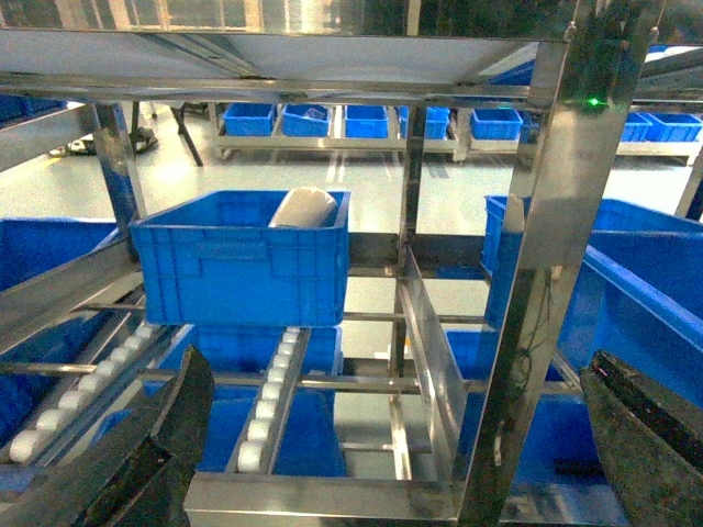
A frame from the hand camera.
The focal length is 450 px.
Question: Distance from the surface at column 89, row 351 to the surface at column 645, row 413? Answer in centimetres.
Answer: My estimate is 115.7 centimetres.

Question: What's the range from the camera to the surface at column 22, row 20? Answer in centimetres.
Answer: About 20.1 centimetres from the camera.

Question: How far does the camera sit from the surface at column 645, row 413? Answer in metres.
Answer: Estimated at 0.081 metres.

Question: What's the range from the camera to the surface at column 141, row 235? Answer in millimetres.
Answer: The camera is 655 millimetres from the surface at column 141, row 235.

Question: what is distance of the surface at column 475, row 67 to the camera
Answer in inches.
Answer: Approximately 13.4 inches.

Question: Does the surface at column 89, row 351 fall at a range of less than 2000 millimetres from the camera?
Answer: yes

